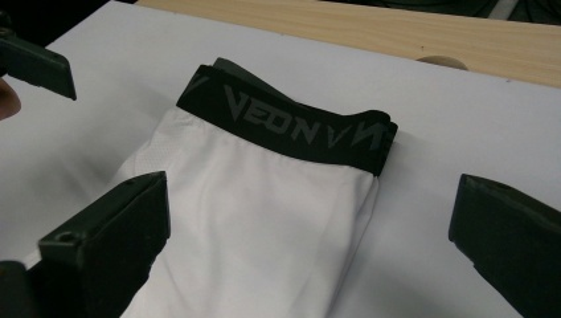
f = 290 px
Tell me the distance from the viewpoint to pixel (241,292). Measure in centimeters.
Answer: 15.6 cm
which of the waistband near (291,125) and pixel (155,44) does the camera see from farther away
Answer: pixel (155,44)
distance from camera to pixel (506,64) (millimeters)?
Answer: 226 mm
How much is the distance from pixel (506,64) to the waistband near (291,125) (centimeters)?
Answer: 18.4 cm
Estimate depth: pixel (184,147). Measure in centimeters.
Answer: 20.1 cm
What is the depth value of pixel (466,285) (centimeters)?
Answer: 13.0 cm
